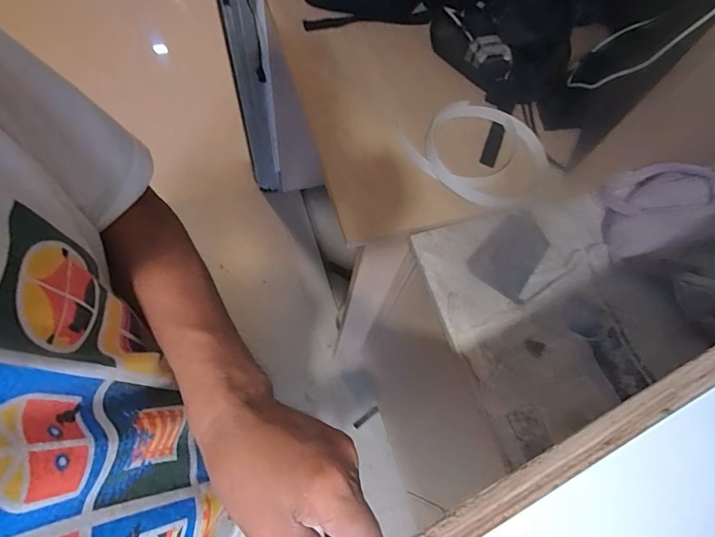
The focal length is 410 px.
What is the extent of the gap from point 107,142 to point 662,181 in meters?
0.672

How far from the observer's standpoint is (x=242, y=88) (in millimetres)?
1122

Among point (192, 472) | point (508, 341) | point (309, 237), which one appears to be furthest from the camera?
point (309, 237)

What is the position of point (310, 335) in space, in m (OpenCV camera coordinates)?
(-0.161, 0.230, 1.382)

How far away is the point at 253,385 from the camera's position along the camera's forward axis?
269 mm

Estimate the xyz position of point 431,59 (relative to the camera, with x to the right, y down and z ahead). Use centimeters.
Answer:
(12.6, -35.4, 68.7)

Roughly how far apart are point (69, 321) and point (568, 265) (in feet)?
1.830

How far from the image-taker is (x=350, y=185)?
0.602 metres

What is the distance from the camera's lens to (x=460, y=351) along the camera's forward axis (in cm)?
49.9

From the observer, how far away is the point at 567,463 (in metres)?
0.236

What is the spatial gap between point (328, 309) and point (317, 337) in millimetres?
102

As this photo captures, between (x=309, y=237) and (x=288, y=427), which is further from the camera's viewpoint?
(x=309, y=237)

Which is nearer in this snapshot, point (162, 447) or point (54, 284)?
point (54, 284)

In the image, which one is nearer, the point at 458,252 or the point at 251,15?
the point at 458,252

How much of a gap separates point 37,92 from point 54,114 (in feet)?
0.048

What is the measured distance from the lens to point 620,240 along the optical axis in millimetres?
543

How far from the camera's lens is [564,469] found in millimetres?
235

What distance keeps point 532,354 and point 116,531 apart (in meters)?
0.449

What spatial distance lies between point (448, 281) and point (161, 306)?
1.180ft

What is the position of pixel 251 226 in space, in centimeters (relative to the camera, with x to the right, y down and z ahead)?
(-40.3, -16.0, 154.4)

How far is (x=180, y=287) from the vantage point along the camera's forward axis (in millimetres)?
301

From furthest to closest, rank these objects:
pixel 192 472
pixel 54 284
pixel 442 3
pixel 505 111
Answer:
pixel 442 3 > pixel 505 111 > pixel 192 472 > pixel 54 284

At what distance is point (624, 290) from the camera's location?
0.534 m
